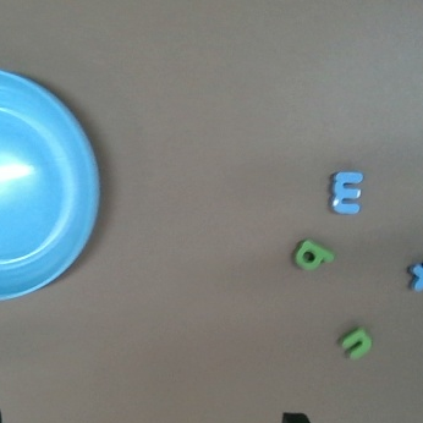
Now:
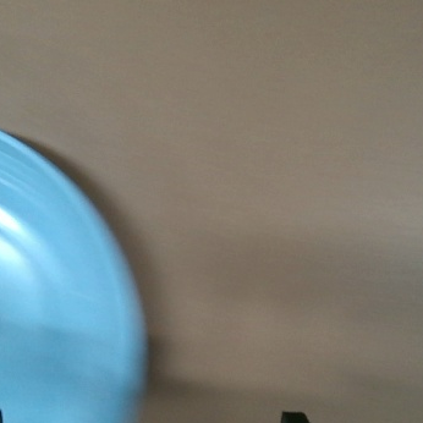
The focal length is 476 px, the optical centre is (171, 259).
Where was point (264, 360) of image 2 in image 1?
[156, 135]
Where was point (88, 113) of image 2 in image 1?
[24, 45]
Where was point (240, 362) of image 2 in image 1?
[145, 141]
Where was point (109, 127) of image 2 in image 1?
[37, 48]
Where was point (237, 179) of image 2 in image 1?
[108, 50]
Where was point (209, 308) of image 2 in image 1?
[120, 120]
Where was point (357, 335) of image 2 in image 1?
[195, 105]
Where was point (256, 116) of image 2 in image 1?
[105, 15]
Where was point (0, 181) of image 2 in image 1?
out of view
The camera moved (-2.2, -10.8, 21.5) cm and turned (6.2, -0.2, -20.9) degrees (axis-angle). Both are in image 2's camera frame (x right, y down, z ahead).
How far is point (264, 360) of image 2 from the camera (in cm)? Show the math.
In image 1: (156, 135)
Lens distortion: small
Without the rotation = (156, 135) rotated by (-6.2, 0.2, 20.9) degrees = (193, 191)
Disparity in y = 191 - 360 = -169 px
Pixels from centre = 191 - 259 = -68 px
Depth = (focal length * move down - pixels from centre * move ahead) / disparity = (476 * (-10.8) - (-68) * 21.5) / (-169) = (-5140.8 - (-1462)) / (-169) = -3678.8 / (-169) = 21.8 cm
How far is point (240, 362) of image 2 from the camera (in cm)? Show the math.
In image 1: (145, 141)
Lens distortion: small
Without the rotation = (145, 141) rotated by (-6.2, 0.2, 20.9) degrees = (181, 192)
Disparity in y = 192 - 362 = -170 px
Pixels from centre = 192 - 259 = -67 px
Depth = (focal length * move down - pixels from centre * move ahead) / disparity = (476 * (-10.8) - (-67) * 21.5) / (-170) = (-5140.8 - (-1440.5)) / (-170) = -3700.3 / (-170) = 21.8 cm
